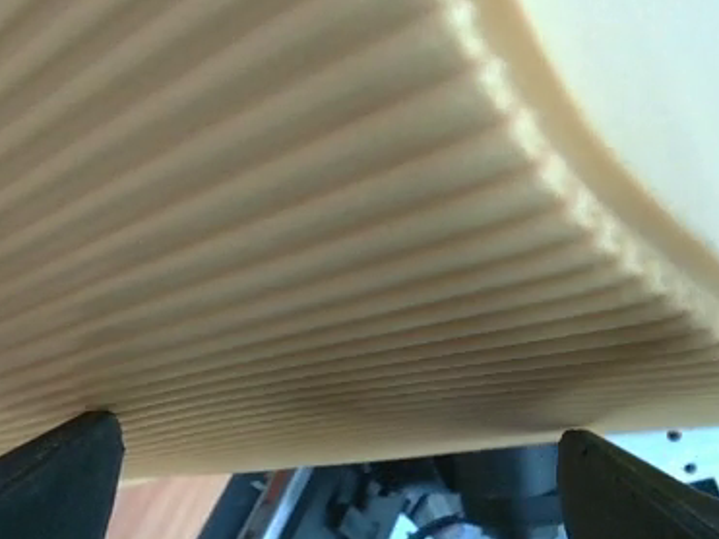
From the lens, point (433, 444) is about 6.4 inches away.
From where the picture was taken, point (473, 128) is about 2.8 inches away.
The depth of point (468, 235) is 3.2 inches.
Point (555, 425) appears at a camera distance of 5.8 inches.
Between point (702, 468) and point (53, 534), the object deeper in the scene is point (702, 468).
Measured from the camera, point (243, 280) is 3.8 inches away.
